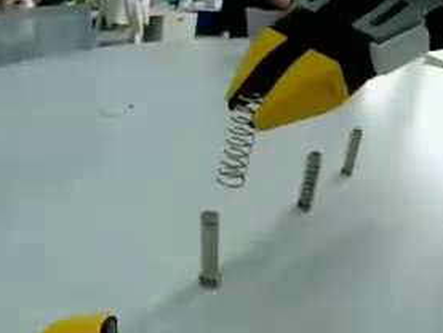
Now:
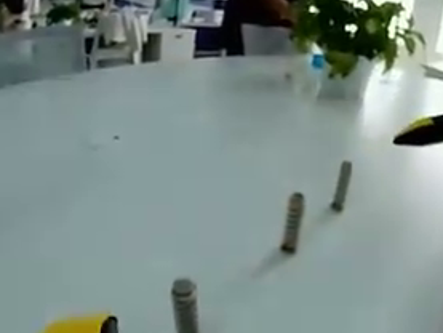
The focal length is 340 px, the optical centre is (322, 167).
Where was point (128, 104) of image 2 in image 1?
[138, 78]
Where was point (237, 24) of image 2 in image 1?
[241, 8]
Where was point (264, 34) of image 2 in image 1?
[267, 17]
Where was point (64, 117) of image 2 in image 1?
[75, 89]
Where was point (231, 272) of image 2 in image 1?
[249, 224]
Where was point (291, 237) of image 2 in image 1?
[306, 193]
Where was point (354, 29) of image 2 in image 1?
hidden
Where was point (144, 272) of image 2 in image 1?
[165, 224]
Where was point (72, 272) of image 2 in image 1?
[92, 225]
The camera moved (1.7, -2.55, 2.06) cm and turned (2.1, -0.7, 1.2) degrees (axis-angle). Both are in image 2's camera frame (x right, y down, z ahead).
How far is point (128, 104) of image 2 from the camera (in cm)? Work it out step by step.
Same point in image 1: (138, 78)
Lens distortion: too large to triangulate
Depth by eye ≈ 61.1 cm
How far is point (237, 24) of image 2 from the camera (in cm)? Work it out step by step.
Same point in image 1: (241, 8)
Lens distortion: too large to triangulate
Depth by eye ≈ 145.6 cm
